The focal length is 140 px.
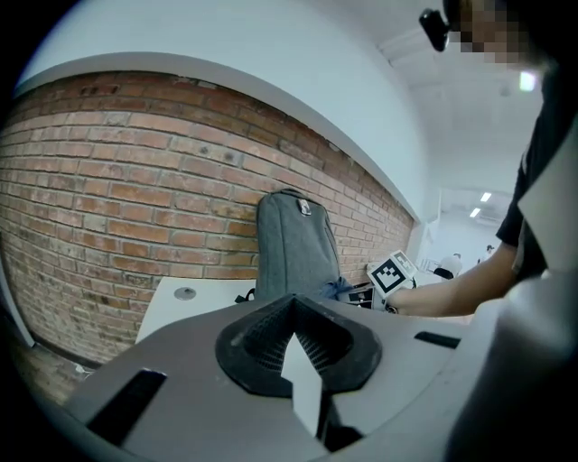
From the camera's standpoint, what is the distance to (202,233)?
40.6 centimetres

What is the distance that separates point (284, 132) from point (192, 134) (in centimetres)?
33.7

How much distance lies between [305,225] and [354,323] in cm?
36.7

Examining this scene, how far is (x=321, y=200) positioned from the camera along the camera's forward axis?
2.088 ft

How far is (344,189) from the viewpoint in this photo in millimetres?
707

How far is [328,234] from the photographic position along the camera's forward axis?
456mm

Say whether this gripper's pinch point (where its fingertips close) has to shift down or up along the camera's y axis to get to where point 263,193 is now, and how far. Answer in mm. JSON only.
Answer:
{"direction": "up", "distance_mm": 185}

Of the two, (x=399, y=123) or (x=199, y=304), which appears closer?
(x=199, y=304)

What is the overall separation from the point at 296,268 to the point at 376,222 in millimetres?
941

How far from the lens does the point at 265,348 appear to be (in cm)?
6.8

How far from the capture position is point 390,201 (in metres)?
1.06

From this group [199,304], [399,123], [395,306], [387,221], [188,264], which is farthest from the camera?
[387,221]

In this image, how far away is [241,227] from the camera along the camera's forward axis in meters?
0.47

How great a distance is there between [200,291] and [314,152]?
2.317 feet

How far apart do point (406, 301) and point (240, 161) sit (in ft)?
1.97

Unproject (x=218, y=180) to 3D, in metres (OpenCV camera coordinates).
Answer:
(-0.236, -0.158, 0.401)

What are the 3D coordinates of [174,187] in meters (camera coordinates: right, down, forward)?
(-0.356, -0.129, 0.335)

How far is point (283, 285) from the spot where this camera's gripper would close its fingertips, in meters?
0.20

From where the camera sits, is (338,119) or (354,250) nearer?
(338,119)

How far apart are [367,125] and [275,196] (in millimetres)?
565

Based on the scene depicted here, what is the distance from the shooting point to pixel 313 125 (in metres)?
0.46

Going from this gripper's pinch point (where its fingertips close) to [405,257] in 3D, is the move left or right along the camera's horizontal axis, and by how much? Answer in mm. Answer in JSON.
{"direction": "right", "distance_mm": 240}

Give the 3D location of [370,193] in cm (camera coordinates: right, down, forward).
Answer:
(56.3, -24.9, 85.5)

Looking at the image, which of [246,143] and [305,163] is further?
[305,163]

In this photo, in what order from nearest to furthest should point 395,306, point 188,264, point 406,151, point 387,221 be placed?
1. point 395,306
2. point 188,264
3. point 406,151
4. point 387,221

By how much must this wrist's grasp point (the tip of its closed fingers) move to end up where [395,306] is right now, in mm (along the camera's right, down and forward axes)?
(214, 111, 112)

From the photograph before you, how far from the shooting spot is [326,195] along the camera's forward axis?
0.65m
